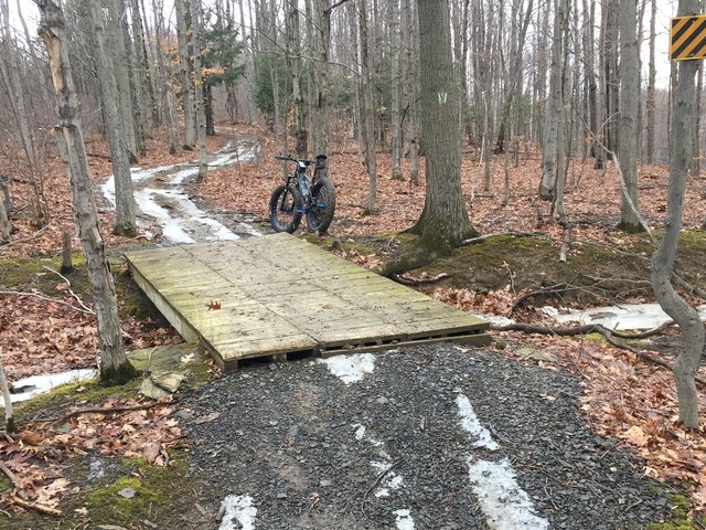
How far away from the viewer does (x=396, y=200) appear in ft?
53.2

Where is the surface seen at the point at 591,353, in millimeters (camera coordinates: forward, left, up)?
(6251, -2507, -934)

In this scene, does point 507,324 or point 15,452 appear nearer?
point 15,452

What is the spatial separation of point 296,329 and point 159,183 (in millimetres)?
15325

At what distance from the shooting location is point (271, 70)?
87.1ft

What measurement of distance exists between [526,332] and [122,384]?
4.48 metres

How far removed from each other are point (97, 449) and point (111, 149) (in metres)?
7.90

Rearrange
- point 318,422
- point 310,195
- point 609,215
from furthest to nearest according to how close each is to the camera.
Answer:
point 609,215, point 310,195, point 318,422

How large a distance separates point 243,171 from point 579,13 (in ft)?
48.7

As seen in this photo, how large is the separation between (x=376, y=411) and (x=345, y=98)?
29599 millimetres

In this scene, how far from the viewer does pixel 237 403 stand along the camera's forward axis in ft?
15.4

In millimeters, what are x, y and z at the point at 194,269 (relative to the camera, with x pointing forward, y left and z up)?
(8343, 2203, -73)

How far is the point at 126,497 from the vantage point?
11.8ft

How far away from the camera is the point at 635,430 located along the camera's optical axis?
13.4 ft

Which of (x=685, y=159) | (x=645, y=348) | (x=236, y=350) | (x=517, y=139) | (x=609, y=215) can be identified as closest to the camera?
(x=685, y=159)

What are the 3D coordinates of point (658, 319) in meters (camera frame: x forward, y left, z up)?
(7.99, -4.08, -0.73)

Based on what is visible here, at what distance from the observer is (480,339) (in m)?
6.02

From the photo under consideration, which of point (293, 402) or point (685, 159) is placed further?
point (293, 402)

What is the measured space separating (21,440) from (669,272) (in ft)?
15.1

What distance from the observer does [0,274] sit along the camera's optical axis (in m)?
8.53

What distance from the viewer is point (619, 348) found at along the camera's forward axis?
6.45m

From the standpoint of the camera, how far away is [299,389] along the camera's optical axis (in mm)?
4882

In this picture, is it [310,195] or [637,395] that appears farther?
[310,195]
